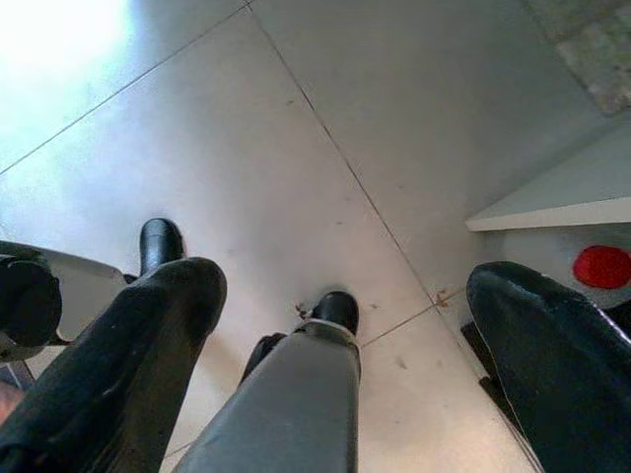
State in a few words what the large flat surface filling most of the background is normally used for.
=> Walking or standing on
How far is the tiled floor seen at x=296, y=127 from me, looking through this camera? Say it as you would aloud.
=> sixty-one centimetres
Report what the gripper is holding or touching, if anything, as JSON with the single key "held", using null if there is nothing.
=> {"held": null}
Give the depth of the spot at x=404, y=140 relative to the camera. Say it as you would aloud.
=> sixty centimetres
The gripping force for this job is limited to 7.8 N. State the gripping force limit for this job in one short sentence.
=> The gripping force limit is 7.8 N.
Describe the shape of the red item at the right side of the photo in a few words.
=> Rounded, roughly oval
